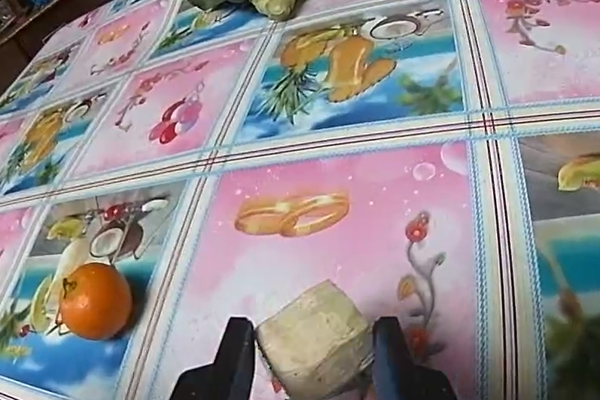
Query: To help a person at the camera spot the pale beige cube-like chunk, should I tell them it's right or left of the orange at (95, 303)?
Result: right
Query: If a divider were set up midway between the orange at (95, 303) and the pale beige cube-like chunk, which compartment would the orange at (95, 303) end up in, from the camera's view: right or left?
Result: left
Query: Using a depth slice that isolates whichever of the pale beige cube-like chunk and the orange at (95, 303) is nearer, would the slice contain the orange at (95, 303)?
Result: no
